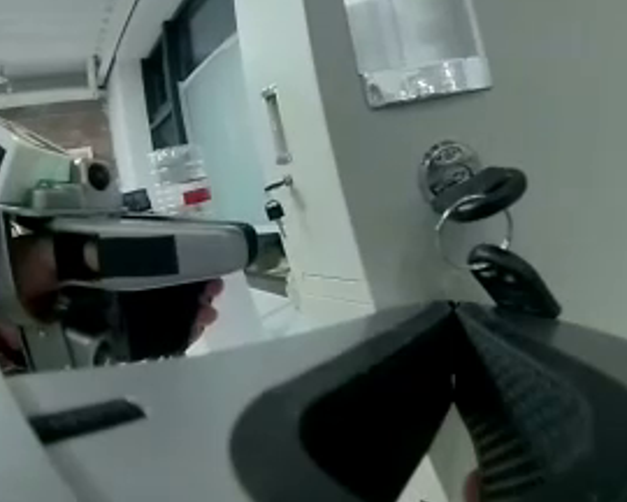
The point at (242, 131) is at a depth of 2.3 m.
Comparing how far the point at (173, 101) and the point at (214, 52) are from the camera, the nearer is the point at (214, 52).
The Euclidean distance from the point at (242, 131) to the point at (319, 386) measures 2.4 m.
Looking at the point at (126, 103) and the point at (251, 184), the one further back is the point at (126, 103).
